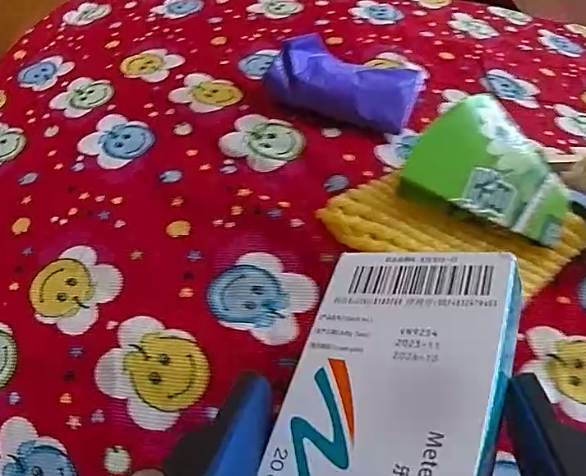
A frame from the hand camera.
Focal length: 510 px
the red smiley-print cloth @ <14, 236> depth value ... 20cm
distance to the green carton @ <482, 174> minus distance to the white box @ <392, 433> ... 8cm
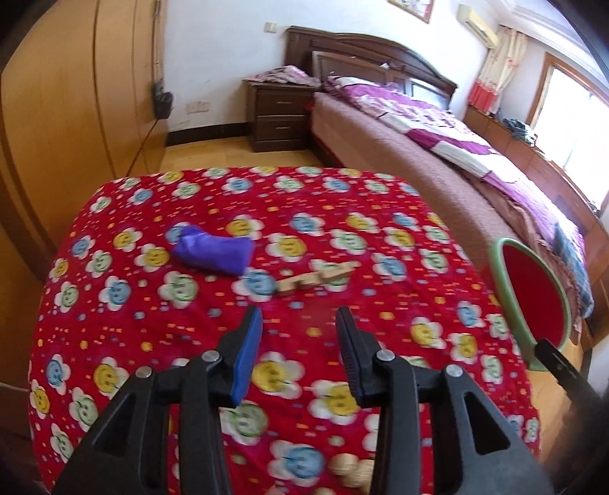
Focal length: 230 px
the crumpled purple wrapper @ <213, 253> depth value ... 20cm
